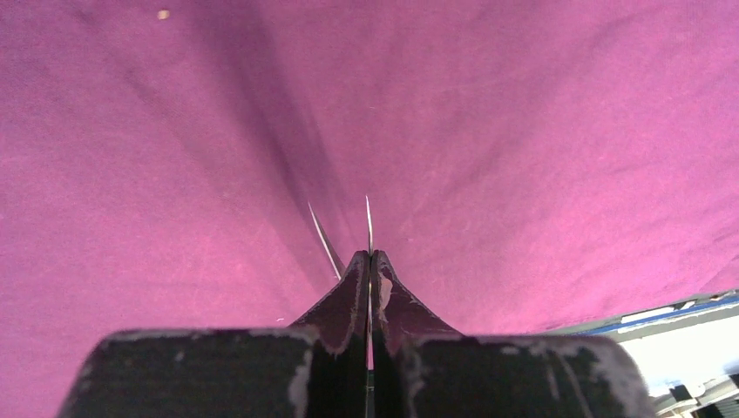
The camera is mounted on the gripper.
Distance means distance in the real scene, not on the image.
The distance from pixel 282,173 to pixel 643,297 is 313 mm.
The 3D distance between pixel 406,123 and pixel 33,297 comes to 189 mm.
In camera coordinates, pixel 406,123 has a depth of 133 mm.
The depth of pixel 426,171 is 154 mm.
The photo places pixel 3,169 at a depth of 120 mm.
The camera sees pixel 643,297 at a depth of 304 mm.
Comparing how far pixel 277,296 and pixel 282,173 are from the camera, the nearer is pixel 282,173.
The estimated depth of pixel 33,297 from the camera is 174 mm.
